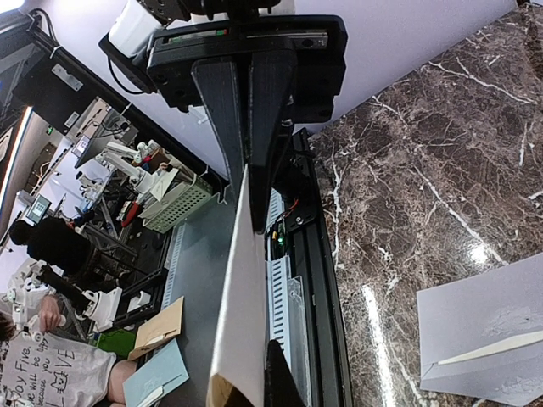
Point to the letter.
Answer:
[242, 288]

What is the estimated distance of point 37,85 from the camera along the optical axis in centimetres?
61.8

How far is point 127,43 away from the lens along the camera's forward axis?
1.045 feet

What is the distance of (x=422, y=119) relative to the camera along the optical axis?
1.520 ft

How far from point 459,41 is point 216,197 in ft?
2.525

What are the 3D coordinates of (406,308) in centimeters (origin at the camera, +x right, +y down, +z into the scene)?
(17.7, 12.9, 31.5)

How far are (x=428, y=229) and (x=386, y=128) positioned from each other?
0.246 metres

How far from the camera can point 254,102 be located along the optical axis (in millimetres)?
118

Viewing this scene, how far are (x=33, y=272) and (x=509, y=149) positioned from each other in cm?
117.2

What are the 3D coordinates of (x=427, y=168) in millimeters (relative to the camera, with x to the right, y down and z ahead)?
(257, -56, 406)

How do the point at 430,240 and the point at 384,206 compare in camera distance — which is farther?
the point at 384,206

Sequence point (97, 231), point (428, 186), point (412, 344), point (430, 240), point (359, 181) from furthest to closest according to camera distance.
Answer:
1. point (97, 231)
2. point (359, 181)
3. point (428, 186)
4. point (430, 240)
5. point (412, 344)

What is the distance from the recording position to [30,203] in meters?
2.663

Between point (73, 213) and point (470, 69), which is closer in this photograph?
point (470, 69)

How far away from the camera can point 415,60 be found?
561 mm

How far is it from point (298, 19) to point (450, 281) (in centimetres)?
32.5

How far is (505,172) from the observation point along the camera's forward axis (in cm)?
30.1

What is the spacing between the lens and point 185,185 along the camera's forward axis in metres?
0.814
